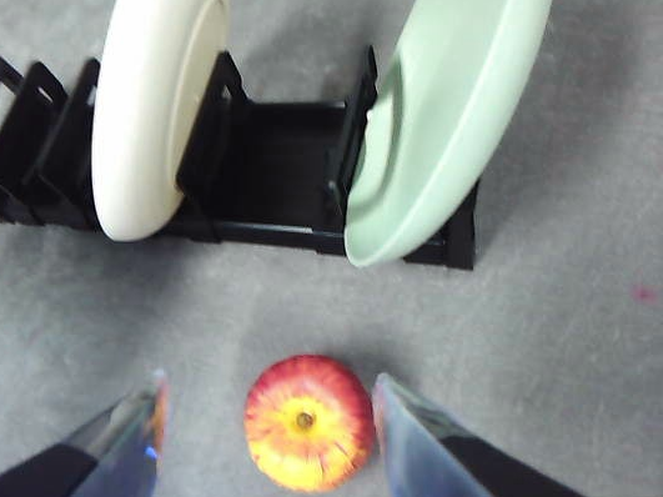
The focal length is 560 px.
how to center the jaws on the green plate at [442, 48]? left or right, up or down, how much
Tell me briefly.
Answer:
103 mm right and 81 mm up, roughly.
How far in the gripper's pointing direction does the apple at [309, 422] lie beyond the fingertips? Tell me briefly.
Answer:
128 mm from the fingertips.
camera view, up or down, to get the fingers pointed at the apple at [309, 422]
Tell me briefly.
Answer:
Needs to go down.
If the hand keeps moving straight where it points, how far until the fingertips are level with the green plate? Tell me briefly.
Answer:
Approx. 254 mm.
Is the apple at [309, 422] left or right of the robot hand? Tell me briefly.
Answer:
Right, judging by the image.
